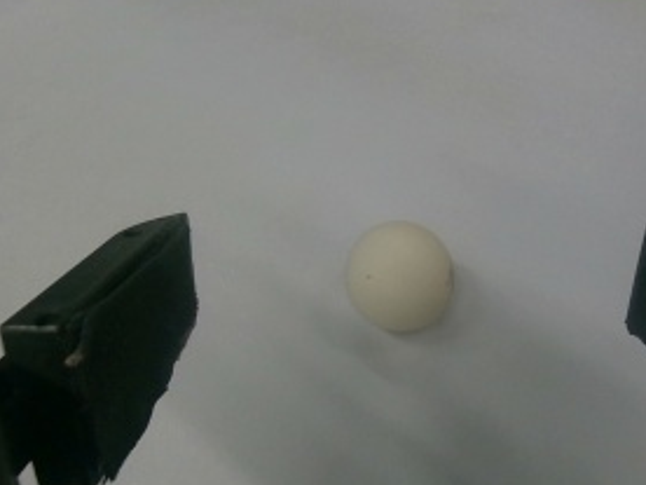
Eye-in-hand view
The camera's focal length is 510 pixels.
Quick one: is the white ball at (399,268) under 20 mm wide? Yes or no?

no

Camera distance of the white ball at (399,268)? (in millimeters)

175 mm

